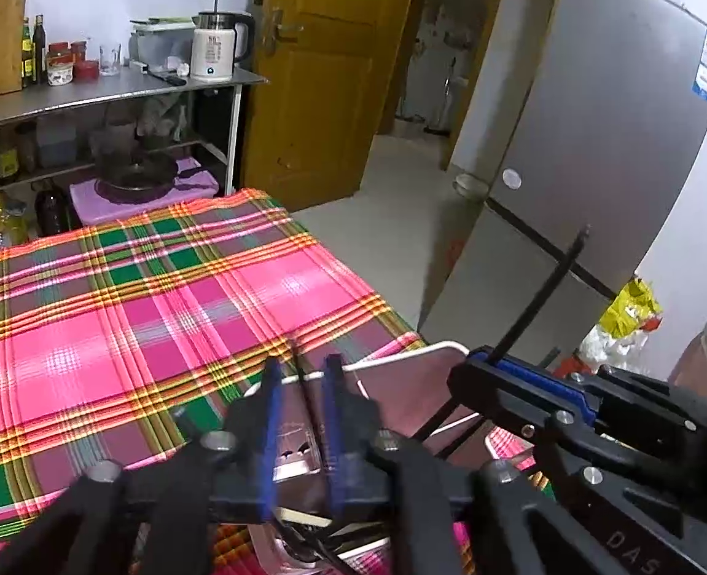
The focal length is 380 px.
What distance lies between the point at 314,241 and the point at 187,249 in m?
0.173

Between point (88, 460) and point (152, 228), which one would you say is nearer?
point (88, 460)

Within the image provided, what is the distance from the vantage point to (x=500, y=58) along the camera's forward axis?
87.04 inches

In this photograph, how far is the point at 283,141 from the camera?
1510 mm

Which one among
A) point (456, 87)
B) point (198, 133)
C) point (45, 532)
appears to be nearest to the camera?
point (45, 532)

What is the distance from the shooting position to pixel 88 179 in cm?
111.0

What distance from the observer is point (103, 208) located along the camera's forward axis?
1.031 metres

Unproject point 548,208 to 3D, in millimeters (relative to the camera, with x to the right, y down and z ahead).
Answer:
(539, -204, 923)

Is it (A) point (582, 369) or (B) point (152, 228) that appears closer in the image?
(B) point (152, 228)

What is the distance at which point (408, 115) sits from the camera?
3396mm

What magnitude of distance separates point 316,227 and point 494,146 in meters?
1.648

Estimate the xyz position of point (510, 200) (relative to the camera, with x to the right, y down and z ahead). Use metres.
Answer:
(0.453, -0.240, 0.997)

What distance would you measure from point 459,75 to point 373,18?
243.6 centimetres

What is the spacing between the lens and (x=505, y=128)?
2.437 metres

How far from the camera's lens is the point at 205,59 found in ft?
3.149

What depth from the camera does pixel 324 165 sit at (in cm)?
182.3

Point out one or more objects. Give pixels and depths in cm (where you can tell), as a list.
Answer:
- wooden door (336, 19): 127.5 cm
- thin black chopstick (304, 389)
- plaid tablecloth (60, 351): 27.9 cm

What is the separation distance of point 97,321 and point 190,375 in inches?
4.67
